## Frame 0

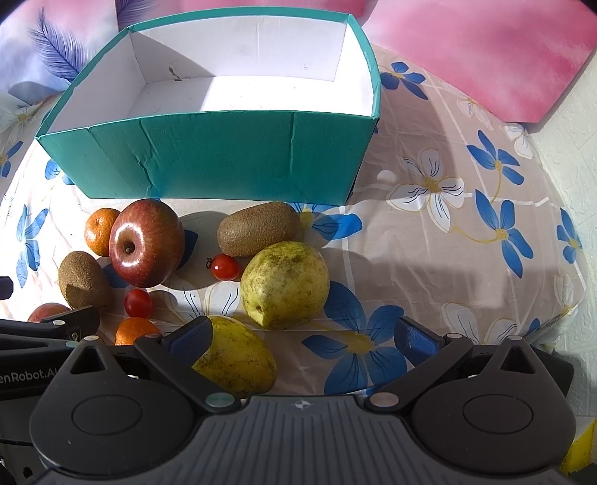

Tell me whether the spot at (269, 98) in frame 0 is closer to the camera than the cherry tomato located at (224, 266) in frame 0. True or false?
False

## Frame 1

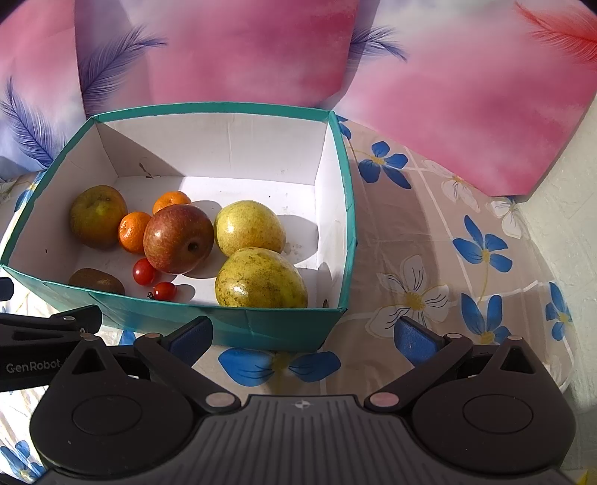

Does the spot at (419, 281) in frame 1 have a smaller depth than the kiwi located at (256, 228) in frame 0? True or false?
False

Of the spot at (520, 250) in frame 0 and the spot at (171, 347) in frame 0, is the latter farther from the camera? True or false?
False

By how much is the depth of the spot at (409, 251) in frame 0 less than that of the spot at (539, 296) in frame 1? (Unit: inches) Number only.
1.8

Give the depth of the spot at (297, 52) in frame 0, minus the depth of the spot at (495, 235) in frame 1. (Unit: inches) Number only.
-2.3

